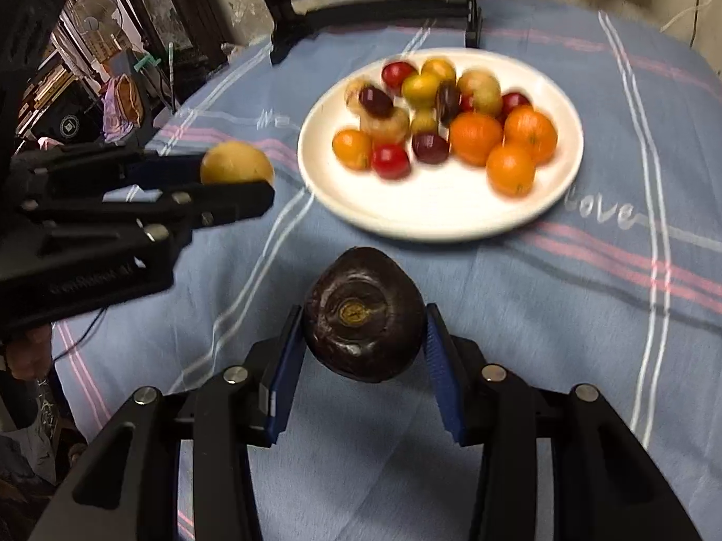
- If you slide a sheet of paper up over the printed photo from its bottom edge, which of the dark purple-brown fruit near (363,311) or the dark purple fruit near (374,100) gets hidden first?
a. the dark purple-brown fruit
b. the dark purple fruit
- a
- Suppose someone insists the dark purple-brown fruit near (363,311) is not closer to the camera than the dark purple fruit near (374,100). Are they right or wrong?
a. right
b. wrong
- b
- Assuming identical actual sizes, which would cover more pixels: the dark purple-brown fruit near (363,311) or the dark purple fruit near (374,100)?
a. the dark purple fruit
b. the dark purple-brown fruit
- b
